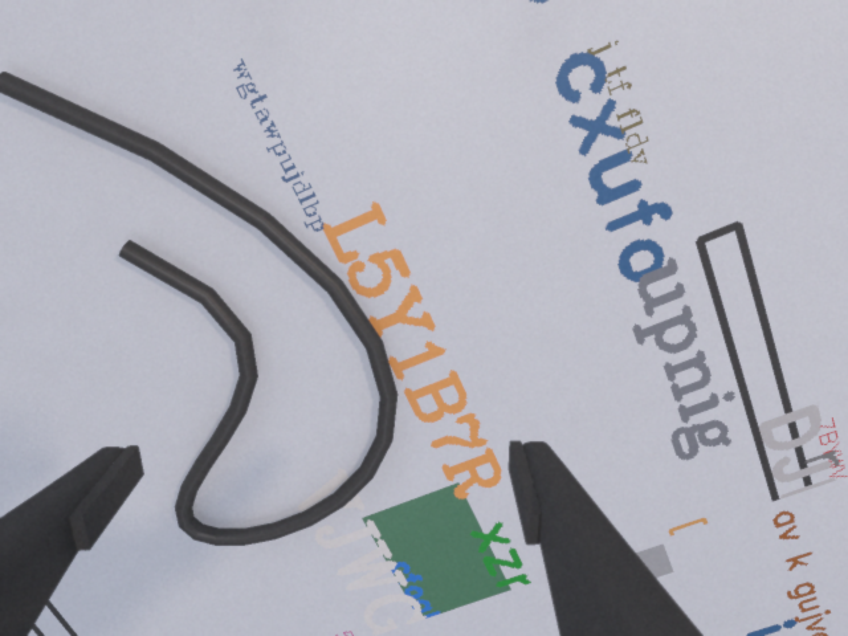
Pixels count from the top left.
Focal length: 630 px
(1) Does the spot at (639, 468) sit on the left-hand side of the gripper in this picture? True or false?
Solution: false
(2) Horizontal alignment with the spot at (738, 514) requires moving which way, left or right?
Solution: right
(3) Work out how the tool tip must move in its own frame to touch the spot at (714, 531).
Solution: 13.0cm to the right, 10.0cm down, 10.2cm forward
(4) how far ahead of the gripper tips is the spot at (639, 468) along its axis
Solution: 10.3cm
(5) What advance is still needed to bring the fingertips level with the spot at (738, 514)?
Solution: 10.2cm
